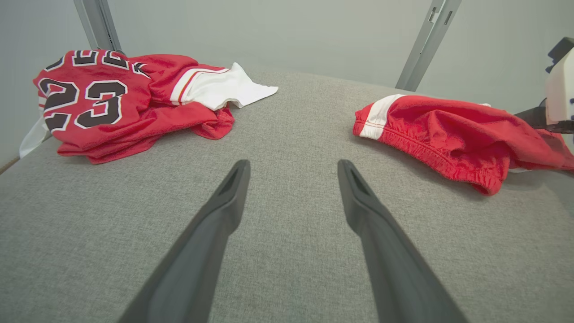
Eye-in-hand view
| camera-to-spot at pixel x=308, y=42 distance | 681mm |
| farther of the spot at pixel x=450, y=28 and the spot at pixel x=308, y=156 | The spot at pixel x=450, y=28 |
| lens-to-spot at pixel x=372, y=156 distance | 252mm |
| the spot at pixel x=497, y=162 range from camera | 211mm |
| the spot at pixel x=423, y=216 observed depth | 202mm |
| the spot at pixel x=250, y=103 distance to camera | 310mm |
